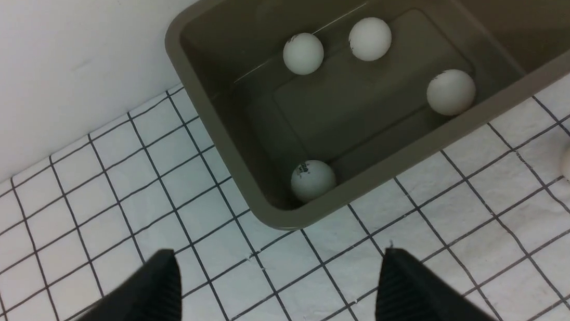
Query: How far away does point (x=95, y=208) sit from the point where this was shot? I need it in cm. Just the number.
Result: 46.6
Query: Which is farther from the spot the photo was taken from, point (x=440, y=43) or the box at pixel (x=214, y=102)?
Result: point (x=440, y=43)
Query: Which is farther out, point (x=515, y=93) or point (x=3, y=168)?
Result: point (x=3, y=168)
